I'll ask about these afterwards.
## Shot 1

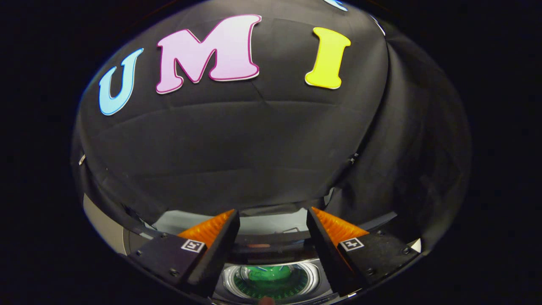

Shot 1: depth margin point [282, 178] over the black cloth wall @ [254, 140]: 21 cm
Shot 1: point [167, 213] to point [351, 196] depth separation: 22 cm
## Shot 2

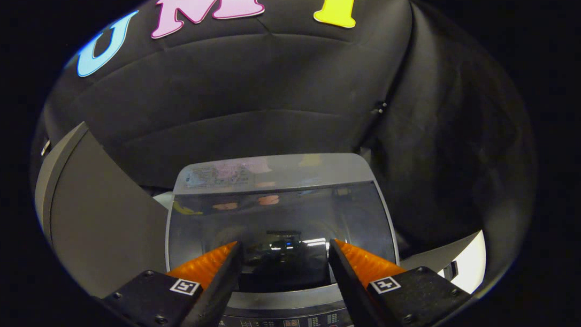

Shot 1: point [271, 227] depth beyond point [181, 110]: 64 cm
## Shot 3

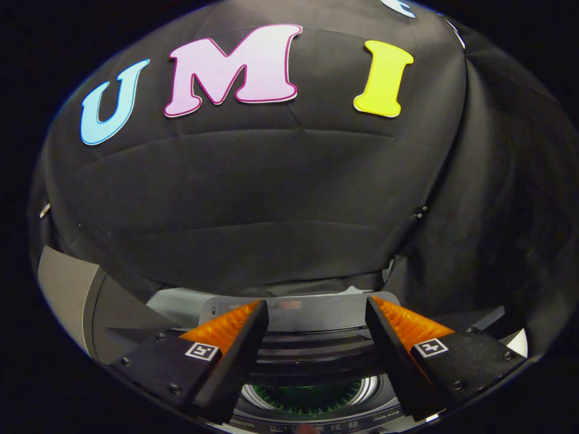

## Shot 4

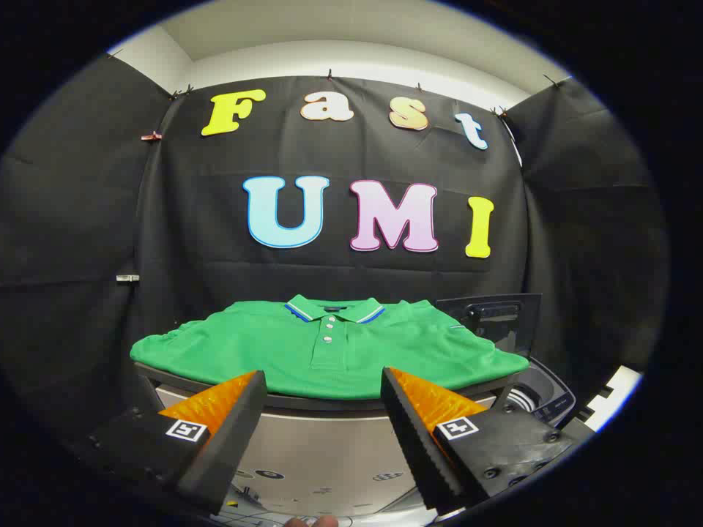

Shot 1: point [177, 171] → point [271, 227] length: 86 cm
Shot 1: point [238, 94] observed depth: 38 cm
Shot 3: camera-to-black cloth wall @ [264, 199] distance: 61 cm
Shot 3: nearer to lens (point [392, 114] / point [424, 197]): point [392, 114]
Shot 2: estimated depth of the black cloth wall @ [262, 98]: 59 cm
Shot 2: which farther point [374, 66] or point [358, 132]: point [358, 132]
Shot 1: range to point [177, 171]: 55 cm
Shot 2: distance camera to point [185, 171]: 28 cm
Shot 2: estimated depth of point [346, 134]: 86 cm
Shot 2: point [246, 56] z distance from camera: 44 cm
